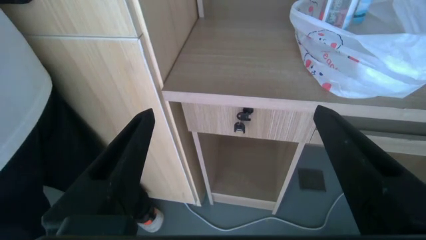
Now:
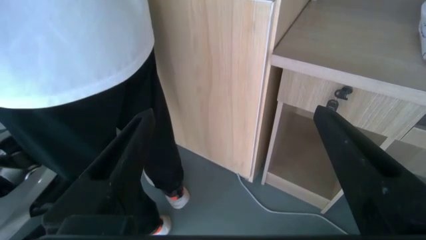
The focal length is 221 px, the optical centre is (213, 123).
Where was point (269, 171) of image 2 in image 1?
[212, 191]
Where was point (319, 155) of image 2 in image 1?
[256, 159]
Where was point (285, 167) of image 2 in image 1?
[228, 182]
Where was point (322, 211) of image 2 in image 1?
[273, 212]
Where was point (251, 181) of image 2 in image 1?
[199, 205]
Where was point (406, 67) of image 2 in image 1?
[292, 78]
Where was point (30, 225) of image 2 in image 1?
out of view
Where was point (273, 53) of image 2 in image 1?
[164, 88]
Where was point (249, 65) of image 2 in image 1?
[145, 104]
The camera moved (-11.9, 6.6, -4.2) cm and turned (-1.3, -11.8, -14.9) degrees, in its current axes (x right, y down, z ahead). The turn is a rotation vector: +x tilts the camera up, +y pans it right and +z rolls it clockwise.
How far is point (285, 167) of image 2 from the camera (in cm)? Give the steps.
Same point in image 1: (228, 182)
Lens distortion: small
With the camera's turn undone = (228, 182) rotated by (1.3, 11.8, 14.9) degrees = (259, 186)
Parallax in x = 259 - 285 = -26 px
Pixels from centre = 259 - 213 = 46 px
Depth = (focal length × move right - pixels from centre × move ahead) / parallax = (221 × (-11.9) - 46 × (-4.2)) / (-26) = (-2629.9 - (-193.2)) / (-26) = -2436.7 / (-26) = 93.7 cm
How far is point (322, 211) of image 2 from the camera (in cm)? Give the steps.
Same point in image 1: (273, 212)
Lens distortion: small
With the camera's turn undone = (273, 212) rotated by (1.3, 11.8, 14.9) degrees = (297, 231)
Parallax in x = 297 - 322 = -25 px
Pixels from centre = 297 - 213 = 84 px
Depth = (focal length × move right - pixels from centre × move ahead) / parallax = (221 × (-11.9) - 84 × (-4.2)) / (-25) = (-2629.9 - (-352.8)) / (-25) = -2277.1 / (-25) = 91.1 cm
